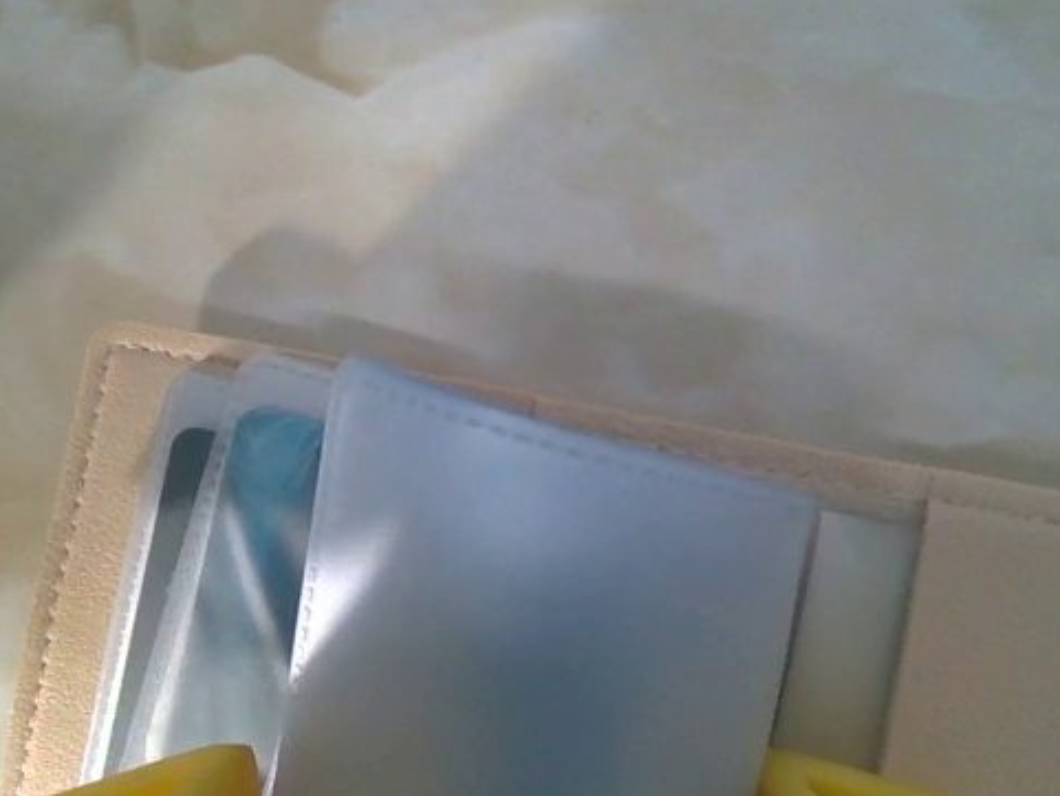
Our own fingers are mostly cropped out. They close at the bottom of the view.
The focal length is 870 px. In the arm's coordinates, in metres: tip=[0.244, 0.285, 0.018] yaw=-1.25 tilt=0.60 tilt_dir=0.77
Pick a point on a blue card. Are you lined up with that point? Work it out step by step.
Blue card: pixel (265, 503)
Going straight down, the gripper lands at: (495, 791)
Offset right in the image ≈ -0.025 m
Offset up in the image ≈ 0.032 m
Image right, in the arm's axes = (cos(yaw), sin(yaw)) = (cos(-1.25), sin(-1.25)) = (0.315, -0.949)
Image up, in the arm's axes = (-sin(yaw), cos(yaw)) = (0.949, 0.315)
Move = offset right · image right + offset up · image up = -0.025 · (0.315, -0.949) + 0.032 · (0.949, 0.315) = (0.022, 0.034) m
Target = tip + move = (0.244, 0.285) + (0.022, 0.034) = (0.266, 0.319) m
Length of the move = √(0.022² + 0.034²) = 0.040 m
Lined up (within 0.02 m)? 0.040 ≥ 0.02, so no
